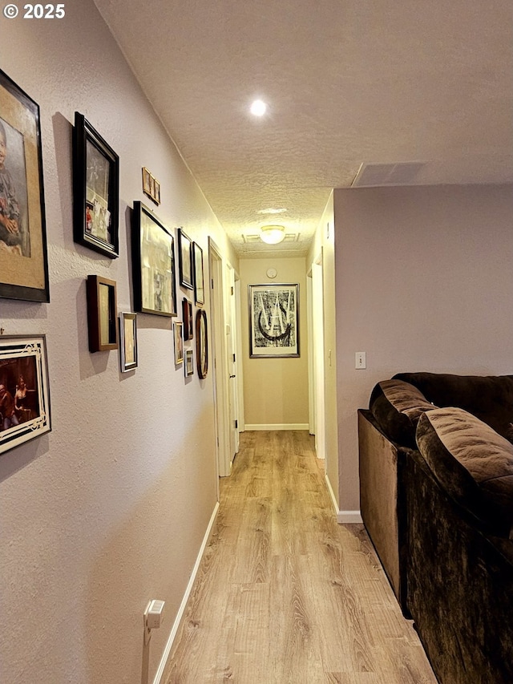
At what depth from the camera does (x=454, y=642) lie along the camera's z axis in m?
1.40

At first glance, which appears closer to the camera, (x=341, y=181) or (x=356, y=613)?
(x=356, y=613)

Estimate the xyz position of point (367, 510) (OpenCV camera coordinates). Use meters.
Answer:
(0.72, 1.09, 2.78)

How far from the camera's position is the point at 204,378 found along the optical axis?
2.90m

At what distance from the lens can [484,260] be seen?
3.01m

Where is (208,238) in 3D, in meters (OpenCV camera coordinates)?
(-0.35, -0.76, 3.15)

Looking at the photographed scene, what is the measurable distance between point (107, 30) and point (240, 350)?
4.37 meters

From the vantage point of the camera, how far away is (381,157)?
2439mm

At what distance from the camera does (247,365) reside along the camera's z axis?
5785mm

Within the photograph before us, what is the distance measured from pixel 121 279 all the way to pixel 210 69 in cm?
84

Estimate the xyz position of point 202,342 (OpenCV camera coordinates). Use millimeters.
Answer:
(-357, 0, 2830)

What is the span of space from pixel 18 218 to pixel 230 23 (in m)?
0.97

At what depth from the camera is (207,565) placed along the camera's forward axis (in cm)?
254

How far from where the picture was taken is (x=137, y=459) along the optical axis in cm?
150

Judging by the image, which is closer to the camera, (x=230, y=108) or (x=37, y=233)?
(x=37, y=233)

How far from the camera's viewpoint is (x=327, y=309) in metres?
3.42

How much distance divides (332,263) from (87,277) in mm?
2276

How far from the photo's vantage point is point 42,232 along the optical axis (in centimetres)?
90

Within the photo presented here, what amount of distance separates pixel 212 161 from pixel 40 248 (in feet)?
5.69

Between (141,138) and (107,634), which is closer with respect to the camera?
(107,634)

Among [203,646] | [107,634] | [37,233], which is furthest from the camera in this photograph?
[203,646]

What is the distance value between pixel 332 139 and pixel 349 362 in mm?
1480

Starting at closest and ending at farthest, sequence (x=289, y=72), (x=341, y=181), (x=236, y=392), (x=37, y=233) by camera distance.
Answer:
(x=37, y=233) → (x=289, y=72) → (x=341, y=181) → (x=236, y=392)
